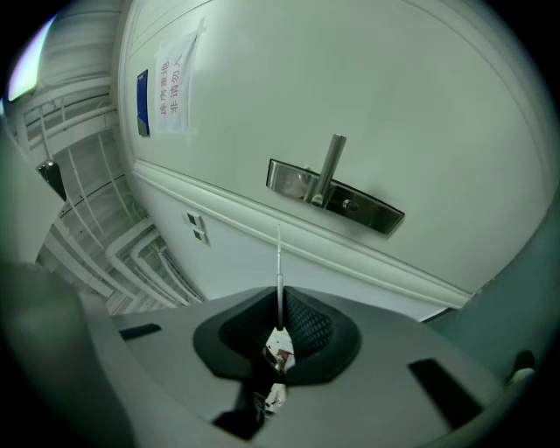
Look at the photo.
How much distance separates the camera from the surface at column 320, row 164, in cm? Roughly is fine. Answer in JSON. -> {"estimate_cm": 25}
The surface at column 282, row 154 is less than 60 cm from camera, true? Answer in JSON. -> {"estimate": true}
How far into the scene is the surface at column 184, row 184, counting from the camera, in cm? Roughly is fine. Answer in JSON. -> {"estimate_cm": 42}
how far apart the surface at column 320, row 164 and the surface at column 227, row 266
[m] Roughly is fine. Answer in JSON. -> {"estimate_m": 0.70}
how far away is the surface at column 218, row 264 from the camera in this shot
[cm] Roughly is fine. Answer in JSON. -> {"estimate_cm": 76}
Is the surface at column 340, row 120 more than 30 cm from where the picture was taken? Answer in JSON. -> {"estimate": false}
